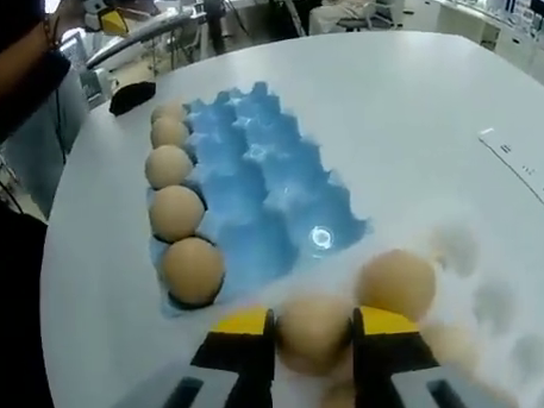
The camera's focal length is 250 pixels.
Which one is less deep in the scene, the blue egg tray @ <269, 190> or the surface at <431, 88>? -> The blue egg tray @ <269, 190>.
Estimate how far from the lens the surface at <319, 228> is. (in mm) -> Roughly 163 millimeters.
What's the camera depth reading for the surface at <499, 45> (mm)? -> Roughly 1206 millimeters.
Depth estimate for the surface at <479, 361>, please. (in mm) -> Roughly 82 millimeters.
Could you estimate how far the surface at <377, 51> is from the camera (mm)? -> Roughly 410 millimeters.
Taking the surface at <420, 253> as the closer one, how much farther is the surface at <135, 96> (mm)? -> Roughly 241 millimeters.
